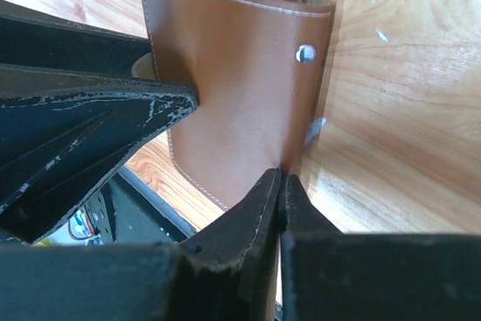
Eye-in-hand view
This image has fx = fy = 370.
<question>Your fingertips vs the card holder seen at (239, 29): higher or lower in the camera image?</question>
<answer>lower</answer>
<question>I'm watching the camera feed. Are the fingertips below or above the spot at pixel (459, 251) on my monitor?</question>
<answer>above</answer>
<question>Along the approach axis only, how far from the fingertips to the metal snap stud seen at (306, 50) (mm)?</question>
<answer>16 millimetres</answer>
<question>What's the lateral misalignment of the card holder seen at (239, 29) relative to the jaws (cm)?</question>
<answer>1.4 centimetres left</answer>
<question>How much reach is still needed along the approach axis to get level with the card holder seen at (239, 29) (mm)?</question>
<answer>29 millimetres</answer>
